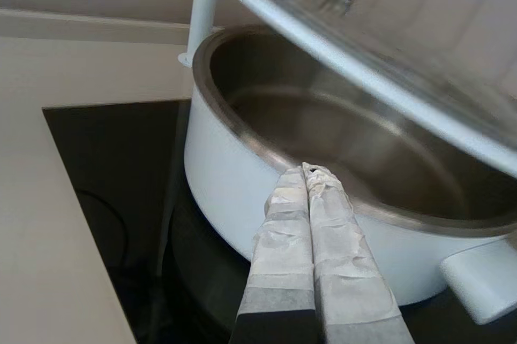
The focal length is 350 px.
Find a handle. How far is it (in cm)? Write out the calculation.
Location: (494, 280)
Edges: (477, 246), (515, 307)
Apparent size = √((515 − 477)² + (307 − 246)²) = 72 px
Actual size ≈ 4.2 cm
Depth = focal length × actual size / apparent size = 350 × 4.2 / 72 = 20.4 cm
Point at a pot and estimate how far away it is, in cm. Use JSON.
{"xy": [282, 115], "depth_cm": 43.3}
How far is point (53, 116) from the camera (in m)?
0.34
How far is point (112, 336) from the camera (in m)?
0.21
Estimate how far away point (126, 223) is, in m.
0.27
